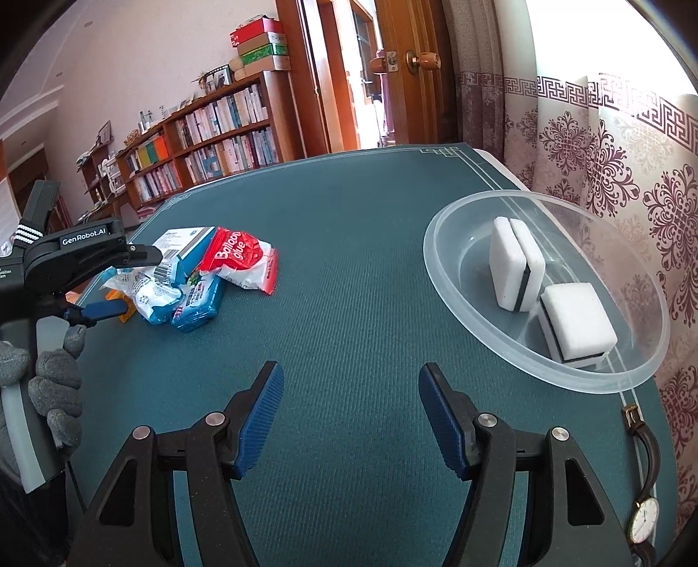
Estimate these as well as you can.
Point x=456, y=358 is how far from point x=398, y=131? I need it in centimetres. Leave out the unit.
60.0

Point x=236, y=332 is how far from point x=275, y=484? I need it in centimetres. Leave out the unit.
12.3

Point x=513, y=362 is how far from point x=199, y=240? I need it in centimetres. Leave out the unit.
28.6

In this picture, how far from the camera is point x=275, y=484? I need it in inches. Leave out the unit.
4.4

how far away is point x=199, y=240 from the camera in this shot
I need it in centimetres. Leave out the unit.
24.4

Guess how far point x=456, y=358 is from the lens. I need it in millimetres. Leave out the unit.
152

